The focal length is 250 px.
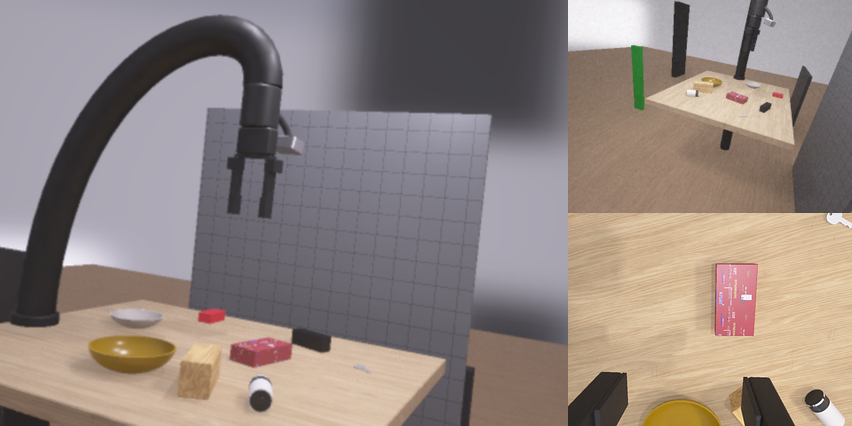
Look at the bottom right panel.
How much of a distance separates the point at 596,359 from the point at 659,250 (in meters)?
0.20

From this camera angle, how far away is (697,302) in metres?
0.38

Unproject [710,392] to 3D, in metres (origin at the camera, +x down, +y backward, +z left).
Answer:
(0.123, -0.416, 0.000)

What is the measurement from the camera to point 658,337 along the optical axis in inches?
15.42

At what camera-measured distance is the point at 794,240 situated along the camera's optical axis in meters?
0.36

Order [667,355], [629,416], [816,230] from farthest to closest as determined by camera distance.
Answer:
[629,416], [667,355], [816,230]

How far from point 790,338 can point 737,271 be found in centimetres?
14.1

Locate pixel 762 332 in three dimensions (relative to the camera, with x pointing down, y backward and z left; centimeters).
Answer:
(2.1, -39.1, -8.3)

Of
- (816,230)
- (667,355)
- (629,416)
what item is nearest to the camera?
(816,230)

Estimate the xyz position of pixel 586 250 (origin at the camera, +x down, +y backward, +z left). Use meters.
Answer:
(-0.100, -0.359, 0.180)

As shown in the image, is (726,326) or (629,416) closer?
(726,326)

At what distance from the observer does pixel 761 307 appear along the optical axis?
381 millimetres

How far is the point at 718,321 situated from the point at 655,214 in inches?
6.85

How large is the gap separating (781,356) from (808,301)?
9.5 cm

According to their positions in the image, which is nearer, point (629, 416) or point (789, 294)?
point (789, 294)

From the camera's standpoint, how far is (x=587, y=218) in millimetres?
349

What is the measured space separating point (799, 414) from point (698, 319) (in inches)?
9.44

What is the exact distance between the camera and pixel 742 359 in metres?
0.40

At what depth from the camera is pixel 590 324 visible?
38.6 centimetres

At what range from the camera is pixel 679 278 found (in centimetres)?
37.0

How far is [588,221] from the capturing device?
0.35m

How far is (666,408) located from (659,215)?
0.30 meters

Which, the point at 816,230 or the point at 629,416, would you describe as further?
the point at 629,416
